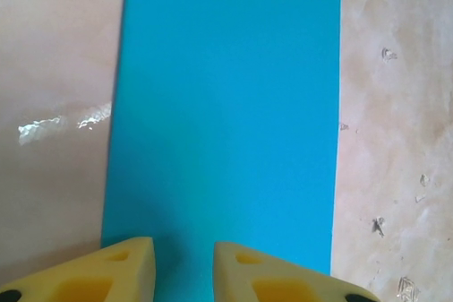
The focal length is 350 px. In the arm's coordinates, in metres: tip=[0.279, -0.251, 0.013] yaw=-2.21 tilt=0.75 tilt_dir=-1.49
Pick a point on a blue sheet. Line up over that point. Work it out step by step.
Blue sheet: at (226, 123)
Where the gripper would land: (167, 249)
Error right in the picture ≈ 0.022 m
Error up in the picture ≈ 0.036 m
Picture right, in the arm's axes = (cos(yaw), sin(yaw)) = (cos(-2.21), sin(-2.21)) = (-0.597, -0.803)
Picture up, in the arm's axes = (-sin(yaw), cos(yaw)) = (0.803, -0.597)
Move = error right × picture right + error up × picture up = 0.022 × (-0.597, -0.803) + 0.036 × (0.803, -0.597) = (0.016, -0.039) m
New position = tip + move = (0.279, -0.251) + (0.016, -0.039) = (0.295, -0.290) m
Distance to move = √(0.016² + (-0.039)²) = 0.042 m
Lined up before the move (within 0.02 m)? 0.042 ≥ 0.02, so no
